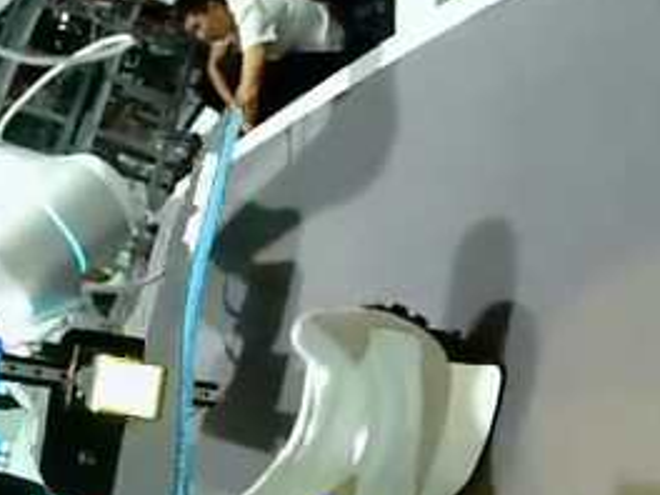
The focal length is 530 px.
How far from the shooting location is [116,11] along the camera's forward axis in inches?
100.58

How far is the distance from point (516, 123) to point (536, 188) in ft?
0.186

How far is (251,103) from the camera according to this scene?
199.4 centimetres

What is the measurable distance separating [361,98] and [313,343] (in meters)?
0.350

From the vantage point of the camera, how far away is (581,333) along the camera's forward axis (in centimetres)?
27.0

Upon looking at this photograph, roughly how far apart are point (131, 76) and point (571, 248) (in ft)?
8.893

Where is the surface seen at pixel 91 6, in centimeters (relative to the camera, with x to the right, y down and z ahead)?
(-114.3, -134.0, 243.1)

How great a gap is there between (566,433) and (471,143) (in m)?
0.221

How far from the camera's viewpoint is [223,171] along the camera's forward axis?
0.208 m

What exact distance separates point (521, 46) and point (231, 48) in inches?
81.23

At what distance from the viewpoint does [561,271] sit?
0.296 metres

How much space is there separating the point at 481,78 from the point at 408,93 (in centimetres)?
9.4

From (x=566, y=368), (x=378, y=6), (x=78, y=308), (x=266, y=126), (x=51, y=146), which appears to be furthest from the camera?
(x=51, y=146)

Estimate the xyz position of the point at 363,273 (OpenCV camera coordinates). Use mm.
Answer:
(29, 21, 456)

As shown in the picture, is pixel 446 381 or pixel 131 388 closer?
pixel 131 388

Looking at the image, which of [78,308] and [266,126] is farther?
[266,126]

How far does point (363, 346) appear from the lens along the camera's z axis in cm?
26.8

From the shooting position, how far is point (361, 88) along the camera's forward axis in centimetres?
56.5

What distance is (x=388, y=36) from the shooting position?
5.934 feet

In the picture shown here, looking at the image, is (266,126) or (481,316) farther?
(266,126)

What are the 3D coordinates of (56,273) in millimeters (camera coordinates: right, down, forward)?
(-233, 20, 410)

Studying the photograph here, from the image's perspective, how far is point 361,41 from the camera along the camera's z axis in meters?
2.008

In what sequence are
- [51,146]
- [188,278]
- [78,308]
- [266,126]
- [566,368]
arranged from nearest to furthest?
[188,278] → [566,368] → [78,308] → [266,126] → [51,146]
